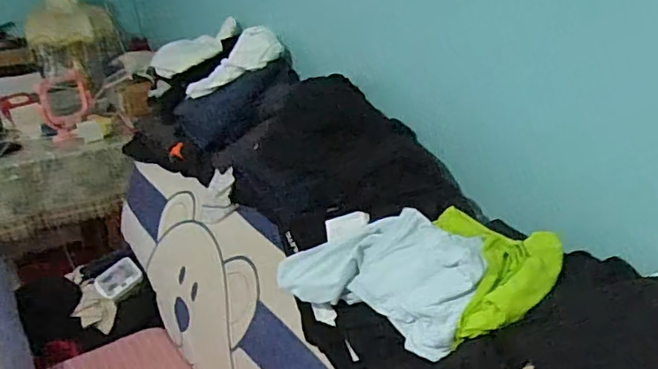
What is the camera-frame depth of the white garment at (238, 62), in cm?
131.3
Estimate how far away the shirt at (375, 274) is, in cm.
77.0
